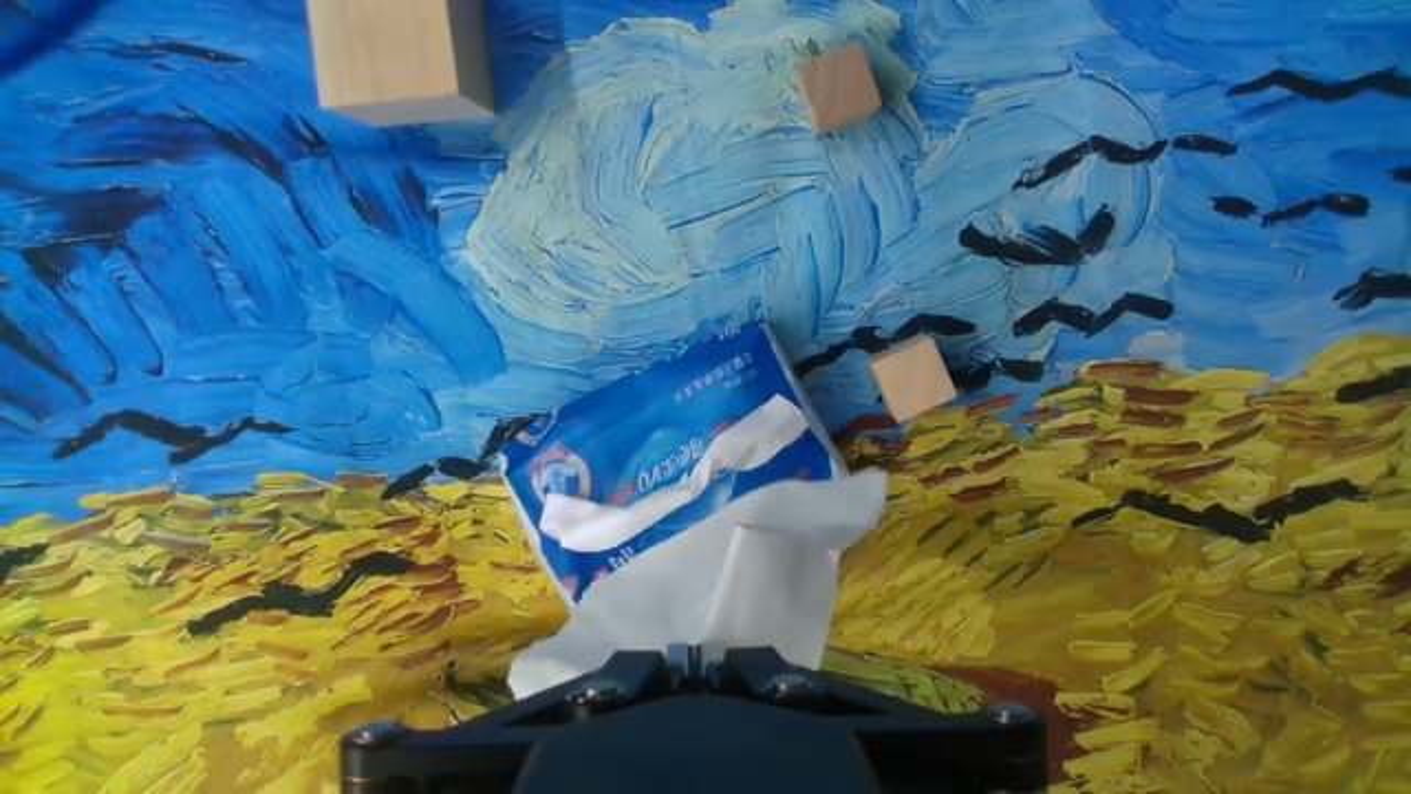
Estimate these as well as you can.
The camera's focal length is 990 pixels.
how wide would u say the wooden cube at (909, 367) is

3.0 cm

